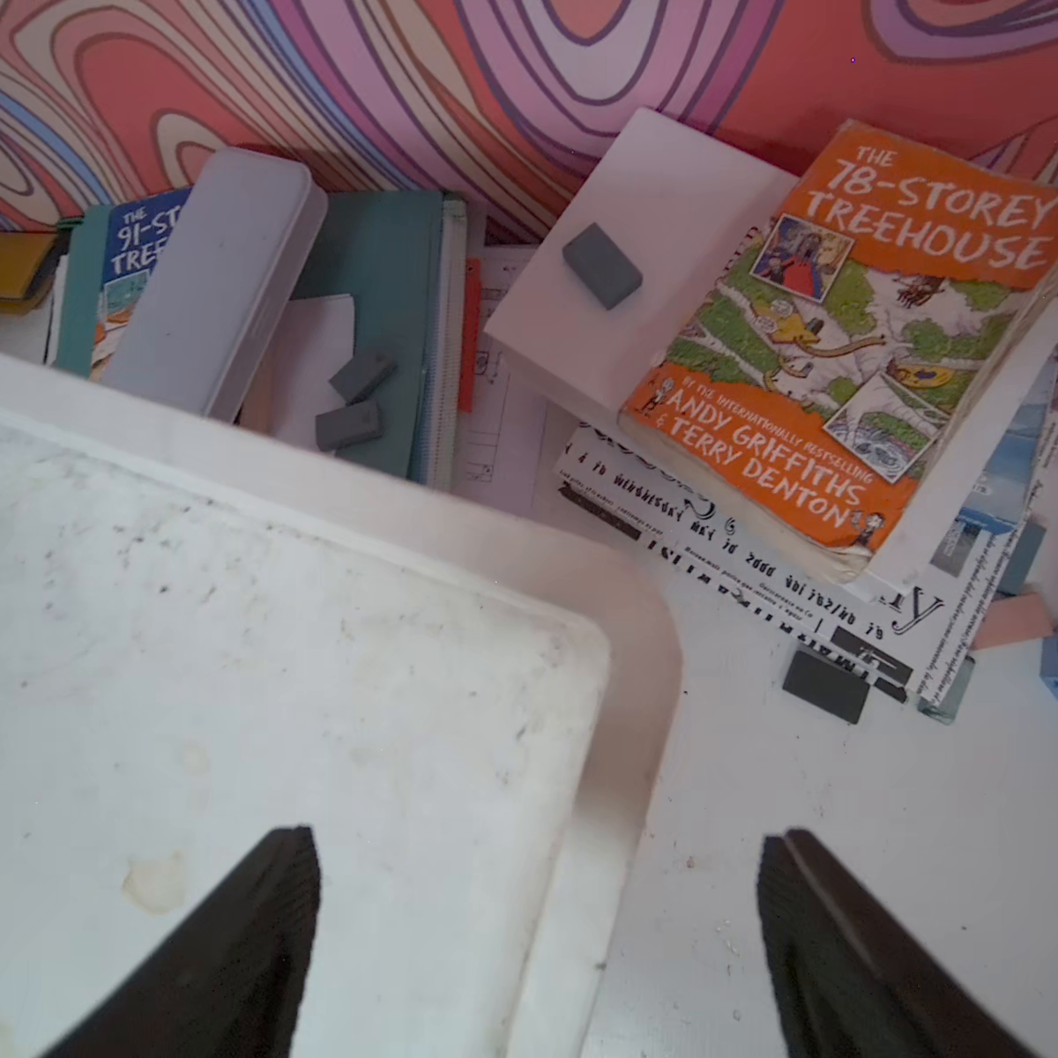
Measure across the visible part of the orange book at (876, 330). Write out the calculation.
True size ~ 13.0 cm
Edges: (747, 240), (975, 399)
Size in pixels = sqrt((975 - 747)**2 + (399 - 240)**2) = 278 px
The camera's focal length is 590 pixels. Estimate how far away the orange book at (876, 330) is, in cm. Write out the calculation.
Depth = focal length * true size / size in pixels = 590 * 13.0 / 278 = 27.6 cm
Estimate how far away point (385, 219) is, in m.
0.455
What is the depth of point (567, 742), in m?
0.151
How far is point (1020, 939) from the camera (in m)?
0.331
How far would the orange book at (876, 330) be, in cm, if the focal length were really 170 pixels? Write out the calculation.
Depth = focal length * true size / size in pixels = 170 * 13.0 / 278 = 7.9 cm
